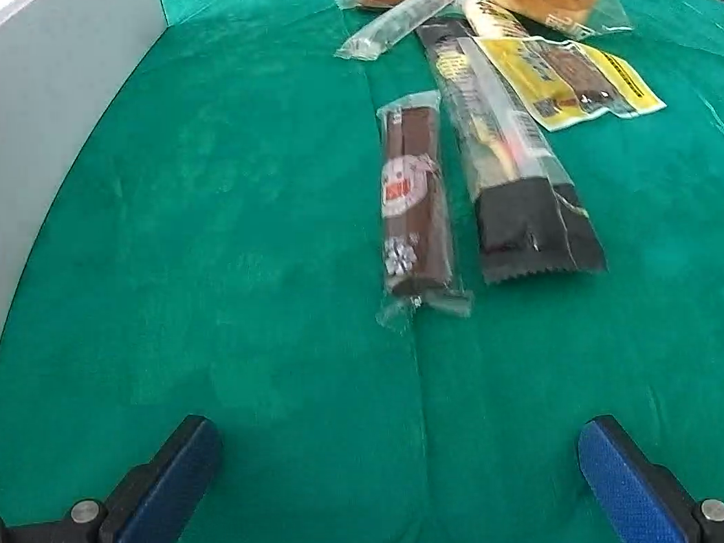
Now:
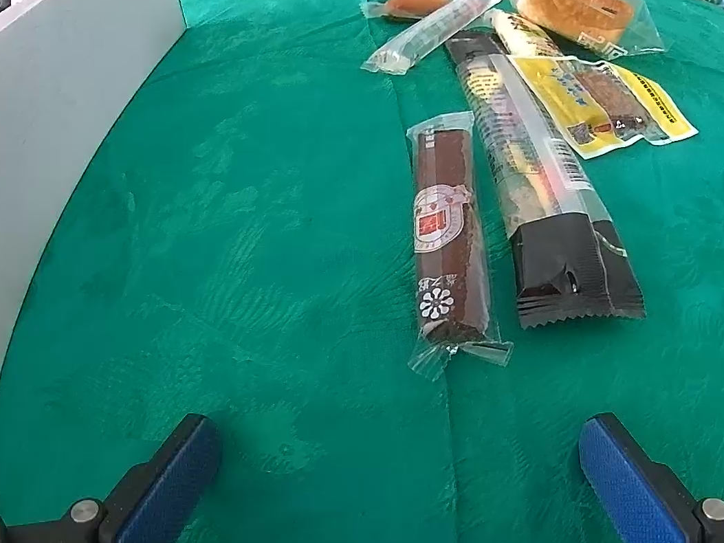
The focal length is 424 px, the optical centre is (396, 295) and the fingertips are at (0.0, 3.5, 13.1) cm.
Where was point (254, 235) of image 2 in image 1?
[235, 209]
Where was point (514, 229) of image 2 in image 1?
[477, 193]
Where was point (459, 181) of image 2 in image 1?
[423, 151]
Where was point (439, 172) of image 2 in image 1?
[406, 145]
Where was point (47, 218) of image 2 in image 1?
[40, 204]
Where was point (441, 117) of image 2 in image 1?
[409, 97]
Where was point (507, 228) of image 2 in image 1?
[470, 193]
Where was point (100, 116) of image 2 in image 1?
[87, 108]
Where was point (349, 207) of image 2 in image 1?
[324, 180]
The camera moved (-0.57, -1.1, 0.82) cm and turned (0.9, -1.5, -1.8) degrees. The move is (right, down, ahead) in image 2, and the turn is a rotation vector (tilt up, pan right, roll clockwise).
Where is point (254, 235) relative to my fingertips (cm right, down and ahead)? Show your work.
In image 1: (235, 209)
Lens distortion: too large to triangulate
Estimated depth ≈ 15.1 cm
Right of the camera ≈ -5.3 cm
Down from the camera ≈ -2.2 cm
From the fingertips = (right, down, depth) − fingertips = (-5.3, -2.2, 15.1) − (0.0, 3.5, 13.1) = (-5.3, -5.7, 2.0) cm
If I closed now, would that point be between the fingertips? no
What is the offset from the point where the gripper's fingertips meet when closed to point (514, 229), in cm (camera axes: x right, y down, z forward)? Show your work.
In image 1: (477, 193)
Lens distortion: small
Corrected for the turn = (477, 193) rotated by (-0.9, 1.5, 1.8) degrees = (491, 202)
Disparity in y = 202 − 229 = -27 px
Pixels from centre = 202 − 295 = -93 px
Depth = (focal length × move down − pixels from centre × move ahead) ÷ disparity = (424 × (-1.1) − (-93) × 0.82) ÷ (-27) = (-466.4 − (-76.26)) ÷ (-27) = -390.14 ÷ (-27) = 14.4 cm
Right of the camera = (x − centre x) × depth ÷ focal length = (514 − 396) × 14.4 ÷ 424 = 4.0 cm
Down from the camera = (y − centre y) × depth ÷ focal length = (229 − 295) × 14.4 ÷ 424 = -2.2 cm
From the fingertips = (right, down, depth) − fingertips = (4.0, -2.2, 14.4) − (0.0, 3.5, 13.1) = (4.0, -5.7, 1.3) cm
If I closed now, would that point be between the fingertips? no
